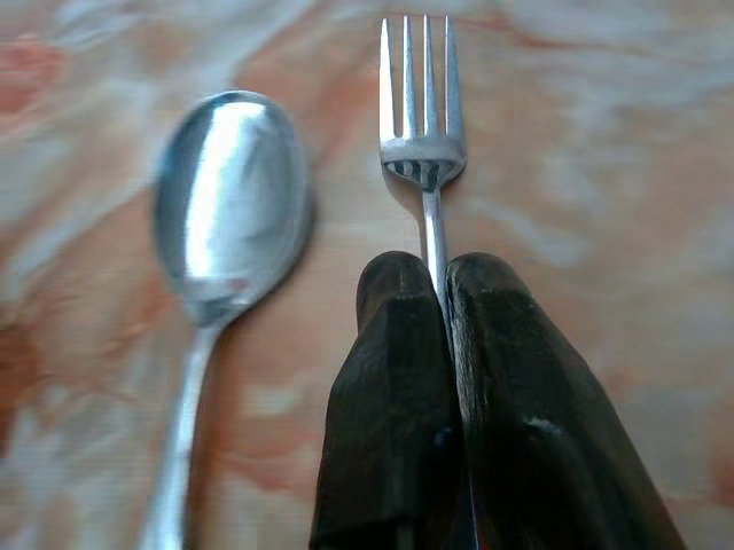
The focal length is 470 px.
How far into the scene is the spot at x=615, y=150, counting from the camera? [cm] Roughly 12cm.
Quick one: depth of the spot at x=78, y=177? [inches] Roughly 5in.
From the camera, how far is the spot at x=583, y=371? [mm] Roughly 62mm.
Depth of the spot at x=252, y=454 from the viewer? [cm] Roughly 9cm.
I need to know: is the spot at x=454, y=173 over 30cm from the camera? No.
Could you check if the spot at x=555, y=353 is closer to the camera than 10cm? Yes.
